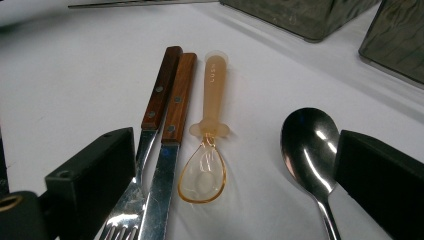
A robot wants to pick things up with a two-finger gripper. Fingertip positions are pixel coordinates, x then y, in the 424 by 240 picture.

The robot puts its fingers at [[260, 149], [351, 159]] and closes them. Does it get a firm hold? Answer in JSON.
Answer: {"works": true}

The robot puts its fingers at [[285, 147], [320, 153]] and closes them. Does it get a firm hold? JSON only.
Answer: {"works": false, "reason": "too_narrow"}

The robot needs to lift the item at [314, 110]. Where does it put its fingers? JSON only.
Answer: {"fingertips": [[260, 150], [351, 158]]}

